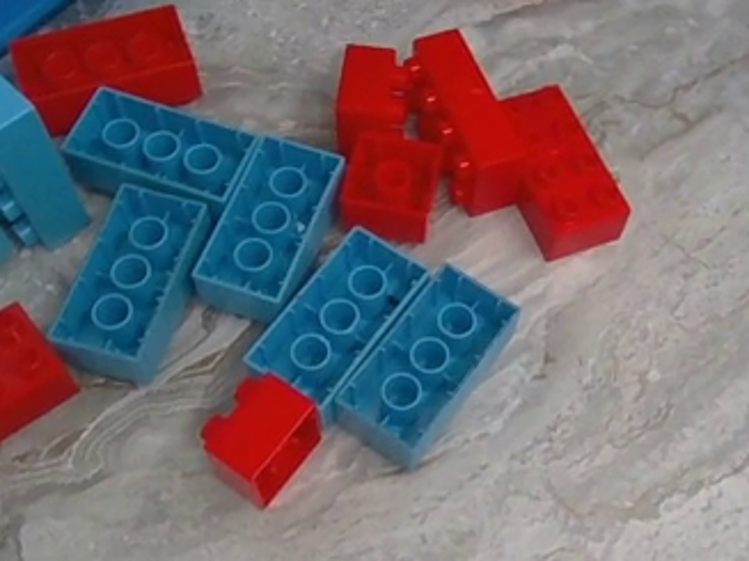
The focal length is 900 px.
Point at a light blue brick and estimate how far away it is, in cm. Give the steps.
Pixel: (413, 383)
Endpoints: (367, 442), (484, 286)
Span in the image = sqrt((484 - 367)^2 + (442 - 286)^2) = 195 px
Real span: about 6.7 cm
Distance = focal length * real span / span in the image = 900 * 6.7 / 195 = 30.9 cm
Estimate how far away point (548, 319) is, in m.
0.33
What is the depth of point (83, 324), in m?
0.30
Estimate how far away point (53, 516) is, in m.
0.29
